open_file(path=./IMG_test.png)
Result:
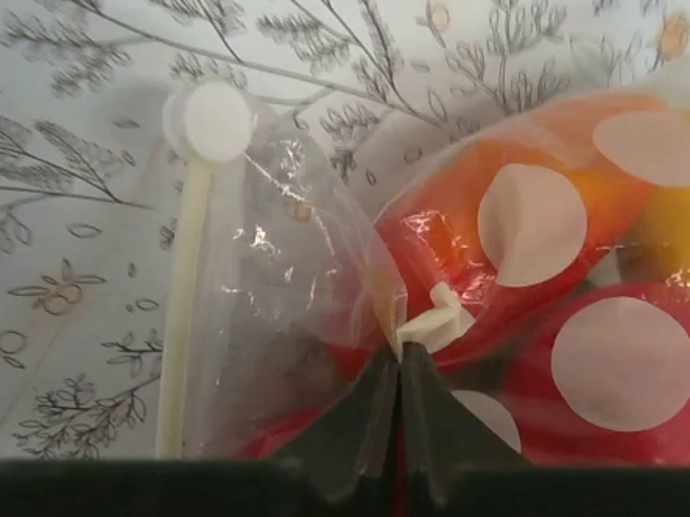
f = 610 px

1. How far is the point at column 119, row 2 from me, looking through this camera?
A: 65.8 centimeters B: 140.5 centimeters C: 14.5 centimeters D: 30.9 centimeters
C: 14.5 centimeters
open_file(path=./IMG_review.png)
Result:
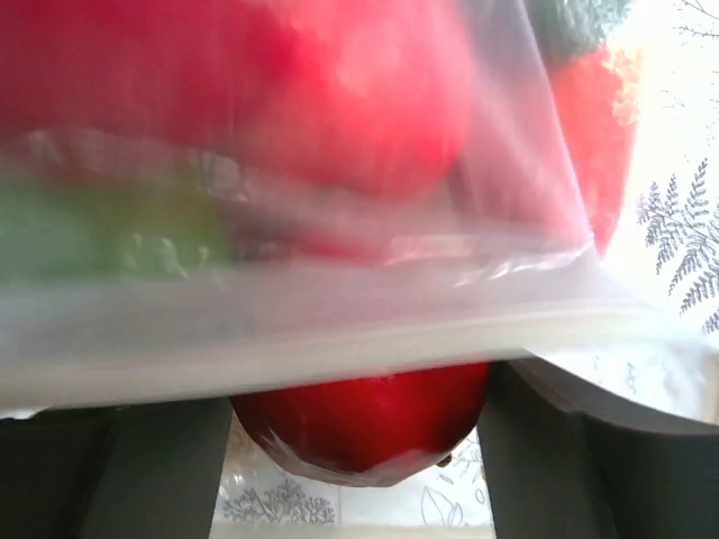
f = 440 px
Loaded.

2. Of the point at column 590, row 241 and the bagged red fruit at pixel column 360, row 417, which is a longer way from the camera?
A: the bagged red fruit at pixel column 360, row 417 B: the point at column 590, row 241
B: the point at column 590, row 241
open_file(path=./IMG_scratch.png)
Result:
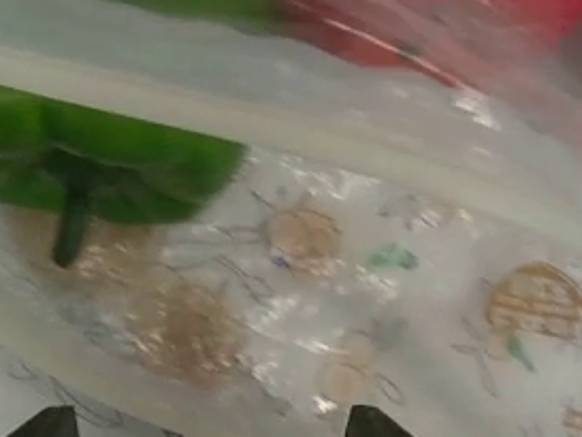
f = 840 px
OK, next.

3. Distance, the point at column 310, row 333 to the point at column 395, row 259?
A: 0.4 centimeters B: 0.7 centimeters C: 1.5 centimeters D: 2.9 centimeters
D: 2.9 centimeters
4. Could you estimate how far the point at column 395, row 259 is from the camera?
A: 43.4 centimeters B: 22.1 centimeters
B: 22.1 centimeters
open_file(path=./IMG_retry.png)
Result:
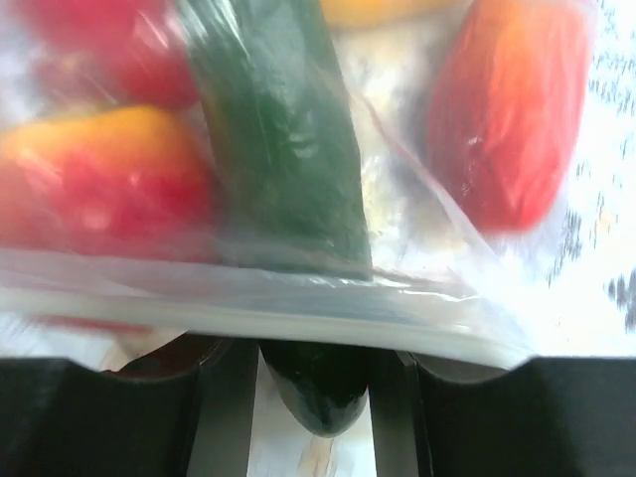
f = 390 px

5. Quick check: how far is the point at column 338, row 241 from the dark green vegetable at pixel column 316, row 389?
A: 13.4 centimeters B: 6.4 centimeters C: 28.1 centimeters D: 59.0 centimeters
B: 6.4 centimeters
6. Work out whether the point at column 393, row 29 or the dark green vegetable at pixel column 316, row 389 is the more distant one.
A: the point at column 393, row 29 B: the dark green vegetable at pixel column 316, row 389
A: the point at column 393, row 29
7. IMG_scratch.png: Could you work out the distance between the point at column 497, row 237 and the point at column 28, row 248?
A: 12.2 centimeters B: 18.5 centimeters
A: 12.2 centimeters
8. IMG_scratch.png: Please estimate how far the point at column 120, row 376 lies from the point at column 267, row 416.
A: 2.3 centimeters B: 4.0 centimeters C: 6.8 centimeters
B: 4.0 centimeters
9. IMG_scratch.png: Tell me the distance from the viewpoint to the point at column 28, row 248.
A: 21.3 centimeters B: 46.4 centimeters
A: 21.3 centimeters
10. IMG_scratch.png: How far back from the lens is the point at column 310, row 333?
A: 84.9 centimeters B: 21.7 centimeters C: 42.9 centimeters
B: 21.7 centimeters
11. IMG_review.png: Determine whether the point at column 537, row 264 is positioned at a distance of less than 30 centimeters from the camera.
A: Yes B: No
A: Yes
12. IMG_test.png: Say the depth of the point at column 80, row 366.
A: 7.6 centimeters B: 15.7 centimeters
B: 15.7 centimeters
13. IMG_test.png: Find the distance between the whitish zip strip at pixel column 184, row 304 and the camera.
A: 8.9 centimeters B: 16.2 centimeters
B: 16.2 centimeters
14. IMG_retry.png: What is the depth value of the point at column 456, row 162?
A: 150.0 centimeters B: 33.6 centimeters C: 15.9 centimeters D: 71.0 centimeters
C: 15.9 centimeters
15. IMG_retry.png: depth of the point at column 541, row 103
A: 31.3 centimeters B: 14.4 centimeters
B: 14.4 centimeters
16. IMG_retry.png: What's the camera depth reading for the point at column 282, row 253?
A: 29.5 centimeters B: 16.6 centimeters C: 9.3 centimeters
B: 16.6 centimeters
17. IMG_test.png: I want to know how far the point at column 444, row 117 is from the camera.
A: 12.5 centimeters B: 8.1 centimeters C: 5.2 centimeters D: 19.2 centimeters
D: 19.2 centimeters
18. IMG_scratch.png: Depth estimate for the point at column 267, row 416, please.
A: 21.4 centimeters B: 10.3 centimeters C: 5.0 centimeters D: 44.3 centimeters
A: 21.4 centimeters
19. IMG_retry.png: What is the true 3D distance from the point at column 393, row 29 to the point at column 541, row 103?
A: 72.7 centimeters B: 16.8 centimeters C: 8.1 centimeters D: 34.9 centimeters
C: 8.1 centimeters
